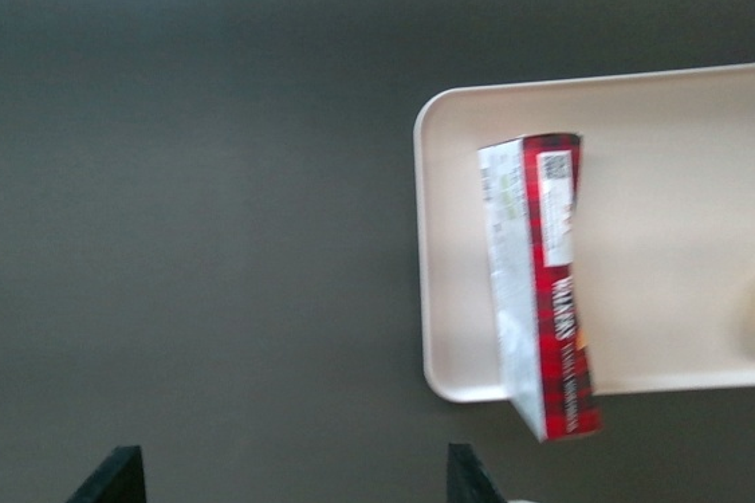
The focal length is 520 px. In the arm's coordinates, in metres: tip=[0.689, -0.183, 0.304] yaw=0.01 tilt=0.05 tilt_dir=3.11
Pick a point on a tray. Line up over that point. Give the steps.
Tray: at (428, 287)
Going straight down, the gripper lands at: (329, 284)
Offset right in the image ≈ 0.085 m
Offset up in the image ≈ -0.002 m
Image right, in the arm's axes = (cos(yaw), sin(yaw)) = (cos(0.01), sin(0.01)) = (1.000, 0.010)
Image up, in the arm's axes = (-sin(yaw), cos(yaw)) = (-0.010, 1.000)
Move = offset right · image right + offset up · image up = 0.085 · (1.000, 0.010) + (-0.002) · (-0.010, 1.000) = (0.085, -0.001) m
Target = tip + move = (0.689, -0.183) + (0.085, -0.001) = (0.774, -0.184) m
Distance to move = √(0.085² + (-0.001)²) = 0.085 m
Lined up before moving (within 0.02 m)? 0.085 ≥ 0.02, so no
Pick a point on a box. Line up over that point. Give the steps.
Box: at (555, 313)
Going straight down, the gripper lands at: (329, 284)
Offset right in the image ≈ 0.153 m
Offset up in the image ≈ -0.001 m
Image right, in the arm's axes = (cos(yaw), sin(yaw)) = (cos(0.01), sin(0.01)) = (1.000, 0.010)
Image up, in the arm's axes = (-sin(yaw), cos(yaw)) = (-0.010, 1.000)
Move = offset right · image right + offset up · image up = 0.153 · (1.000, 0.010) + (-0.001) · (-0.010, 1.000) = (0.153, 0.001) m
Target = tip + move = (0.689, -0.183) + (0.153, 0.001) = (0.842, -0.182) m
Distance to move = √(0.153² + 0.001²) = 0.153 m
Lined up before moving (within 0.02 m)? 0.153 ≥ 0.02, so no
